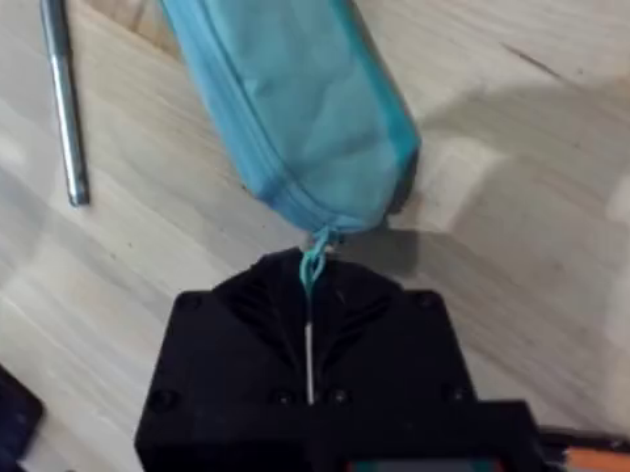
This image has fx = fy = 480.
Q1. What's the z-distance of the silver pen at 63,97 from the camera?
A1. Estimated at 0.305 metres.

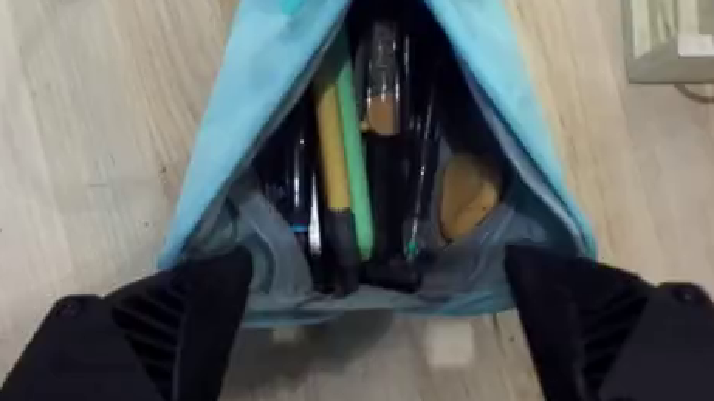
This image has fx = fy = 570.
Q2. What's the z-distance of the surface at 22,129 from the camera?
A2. Estimated at 0.258 metres.

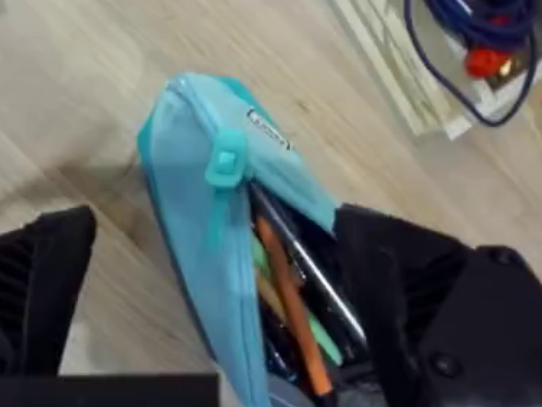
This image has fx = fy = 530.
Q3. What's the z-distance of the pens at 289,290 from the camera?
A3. Estimated at 0.321 metres.

